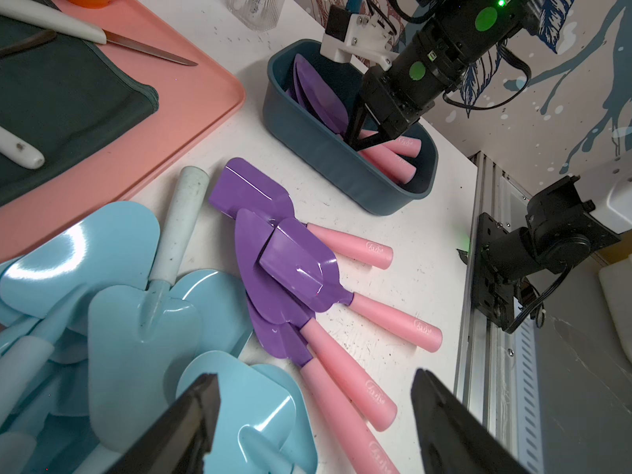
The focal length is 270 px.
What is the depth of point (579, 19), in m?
0.448
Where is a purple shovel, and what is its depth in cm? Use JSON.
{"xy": [277, 307], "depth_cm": 23.2}
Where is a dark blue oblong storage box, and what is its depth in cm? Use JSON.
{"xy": [290, 122], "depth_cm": 31.0}
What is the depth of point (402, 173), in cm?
37.1
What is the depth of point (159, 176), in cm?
25.3
